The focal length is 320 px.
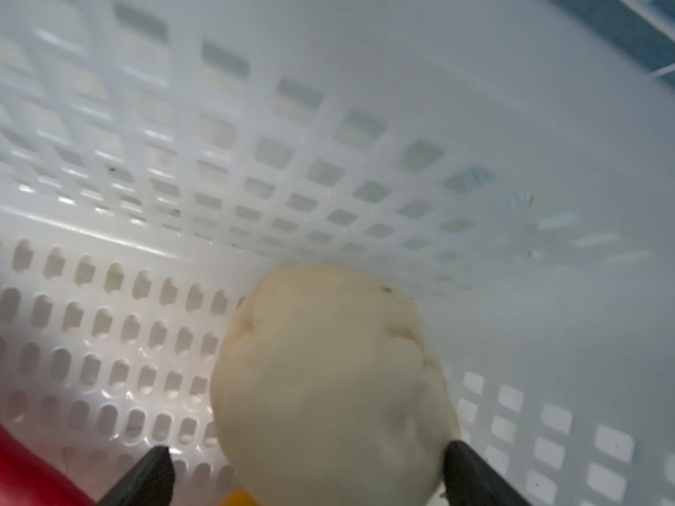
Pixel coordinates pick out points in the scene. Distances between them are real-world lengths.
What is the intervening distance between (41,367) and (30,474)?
3.4 centimetres

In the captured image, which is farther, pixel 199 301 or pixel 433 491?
pixel 199 301

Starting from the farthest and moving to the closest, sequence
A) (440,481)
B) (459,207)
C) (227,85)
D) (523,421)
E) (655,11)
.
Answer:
(655,11), (523,421), (440,481), (459,207), (227,85)

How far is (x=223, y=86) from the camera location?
48 mm

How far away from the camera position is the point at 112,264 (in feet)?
0.366

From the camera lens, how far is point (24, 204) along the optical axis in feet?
0.326

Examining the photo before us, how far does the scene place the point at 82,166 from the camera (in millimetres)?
74

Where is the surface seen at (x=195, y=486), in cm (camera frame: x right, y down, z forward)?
(-5.9, 9.0, 12.4)

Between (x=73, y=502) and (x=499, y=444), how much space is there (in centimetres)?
14.3

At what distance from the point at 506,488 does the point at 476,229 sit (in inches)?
2.18

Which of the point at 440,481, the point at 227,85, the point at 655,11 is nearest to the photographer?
the point at 227,85

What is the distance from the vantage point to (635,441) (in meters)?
0.092

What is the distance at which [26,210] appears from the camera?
10.0 centimetres

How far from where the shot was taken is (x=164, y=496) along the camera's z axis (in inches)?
3.18

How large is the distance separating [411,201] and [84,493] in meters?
0.130

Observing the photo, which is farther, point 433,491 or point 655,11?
point 655,11

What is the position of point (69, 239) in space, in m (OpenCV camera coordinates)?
(-0.095, -0.004, 0.106)

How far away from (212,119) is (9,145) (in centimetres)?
5.8

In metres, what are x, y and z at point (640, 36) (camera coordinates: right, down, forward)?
(0.186, -0.126, 0.235)

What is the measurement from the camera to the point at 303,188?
70 millimetres

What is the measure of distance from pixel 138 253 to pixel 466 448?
0.123 meters

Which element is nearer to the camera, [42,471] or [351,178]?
[351,178]

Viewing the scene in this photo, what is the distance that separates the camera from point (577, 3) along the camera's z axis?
219mm
